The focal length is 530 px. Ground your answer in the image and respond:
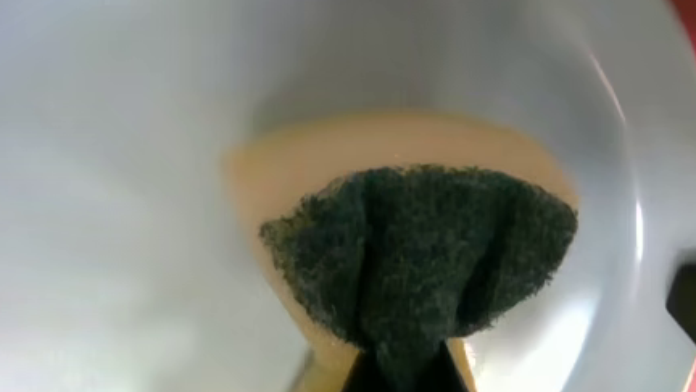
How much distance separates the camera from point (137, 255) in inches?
4.04

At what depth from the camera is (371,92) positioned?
10.6 cm

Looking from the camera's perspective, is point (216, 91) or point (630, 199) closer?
point (216, 91)

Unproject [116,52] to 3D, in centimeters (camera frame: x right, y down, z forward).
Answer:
(-3.9, -2.4, 9.3)

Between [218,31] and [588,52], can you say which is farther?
[588,52]

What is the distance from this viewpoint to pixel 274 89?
101mm

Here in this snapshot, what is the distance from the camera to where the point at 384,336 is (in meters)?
0.094

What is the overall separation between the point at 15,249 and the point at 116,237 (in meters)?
0.016

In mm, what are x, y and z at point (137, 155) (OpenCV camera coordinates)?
(-37, -7, 98)

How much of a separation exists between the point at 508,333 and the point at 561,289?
18mm

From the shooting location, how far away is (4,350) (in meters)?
0.101

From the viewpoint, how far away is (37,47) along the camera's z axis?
8.9cm

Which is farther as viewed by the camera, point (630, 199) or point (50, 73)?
point (630, 199)

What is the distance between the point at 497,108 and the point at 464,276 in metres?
0.040

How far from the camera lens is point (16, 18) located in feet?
0.288

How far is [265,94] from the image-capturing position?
0.101 metres

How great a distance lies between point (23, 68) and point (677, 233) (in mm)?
151

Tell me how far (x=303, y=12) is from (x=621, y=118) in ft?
0.271

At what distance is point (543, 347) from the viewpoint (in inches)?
5.46

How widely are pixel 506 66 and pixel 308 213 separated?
5.5 cm

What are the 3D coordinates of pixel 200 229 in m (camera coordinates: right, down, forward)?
(-0.028, 0.006, 0.104)
